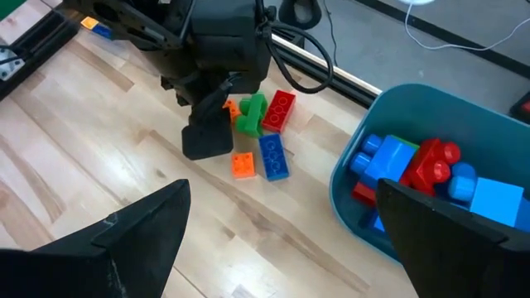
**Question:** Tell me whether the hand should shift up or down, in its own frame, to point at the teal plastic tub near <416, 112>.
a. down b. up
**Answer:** a. down

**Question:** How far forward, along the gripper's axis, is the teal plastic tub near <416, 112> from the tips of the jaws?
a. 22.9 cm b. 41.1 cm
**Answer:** a. 22.9 cm

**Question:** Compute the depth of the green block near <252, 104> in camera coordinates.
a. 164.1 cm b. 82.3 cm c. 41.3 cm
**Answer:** c. 41.3 cm

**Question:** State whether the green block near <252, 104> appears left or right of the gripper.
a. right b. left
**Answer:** b. left

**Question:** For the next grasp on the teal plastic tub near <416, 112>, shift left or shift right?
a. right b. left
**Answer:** a. right

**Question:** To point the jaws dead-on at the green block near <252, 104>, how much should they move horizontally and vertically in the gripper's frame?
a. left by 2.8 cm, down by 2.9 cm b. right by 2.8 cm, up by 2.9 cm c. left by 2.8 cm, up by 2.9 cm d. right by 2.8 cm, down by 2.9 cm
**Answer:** a. left by 2.8 cm, down by 2.9 cm

